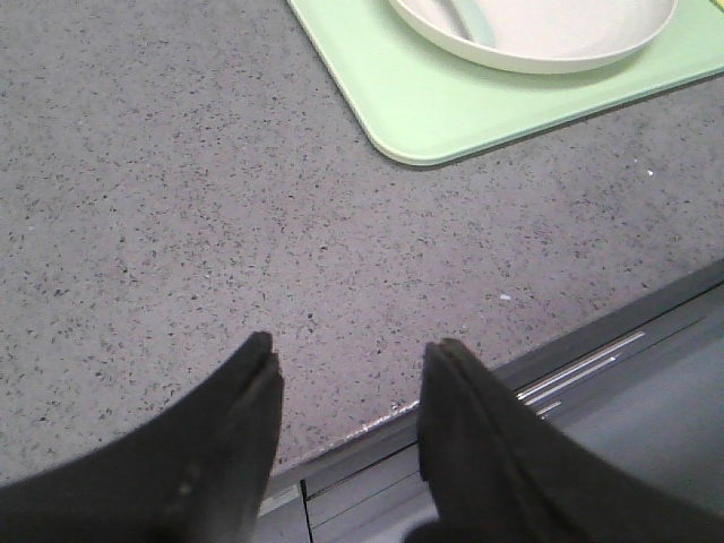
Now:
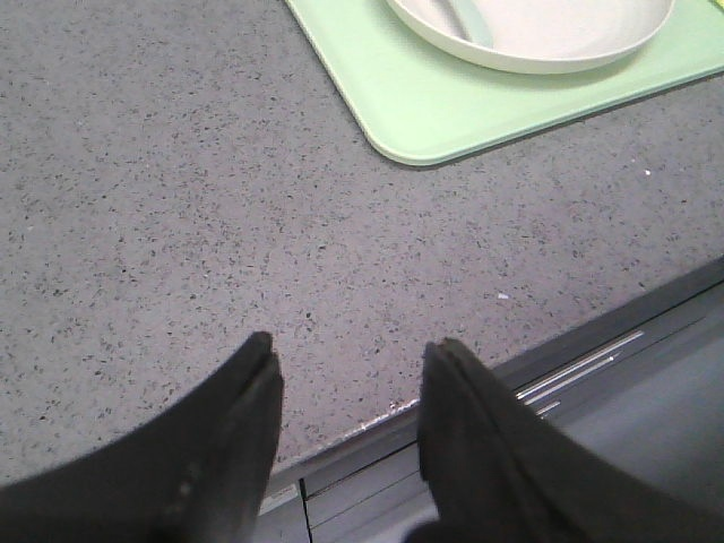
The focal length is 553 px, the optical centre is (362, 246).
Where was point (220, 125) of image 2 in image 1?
[221, 124]
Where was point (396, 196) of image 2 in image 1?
[398, 196]
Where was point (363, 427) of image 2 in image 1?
[365, 428]
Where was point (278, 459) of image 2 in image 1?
[280, 461]
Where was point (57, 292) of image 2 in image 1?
[57, 292]
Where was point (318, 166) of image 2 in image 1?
[320, 166]
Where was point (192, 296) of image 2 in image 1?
[193, 297]
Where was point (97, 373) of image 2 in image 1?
[98, 374]
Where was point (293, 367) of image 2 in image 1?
[294, 368]
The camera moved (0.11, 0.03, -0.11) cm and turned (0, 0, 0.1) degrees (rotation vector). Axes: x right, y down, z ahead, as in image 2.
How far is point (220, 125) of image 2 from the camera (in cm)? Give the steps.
In image 1: (221, 124)
Lens distortion: small
With the camera's turn undone = (221, 124) rotated by (0, 0, -0.1) degrees = (221, 124)
Shift in x = 221 - 220 = 1 px, too small to triangulate
Depth ≈ 35.0 cm
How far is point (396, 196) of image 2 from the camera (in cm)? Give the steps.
In image 1: (398, 196)
Lens distortion: small
With the camera's turn undone = (398, 196) rotated by (0, 0, -0.1) degrees = (398, 196)
Shift in x = 398 - 396 = 2 px, too small to triangulate
Depth ≈ 32.8 cm
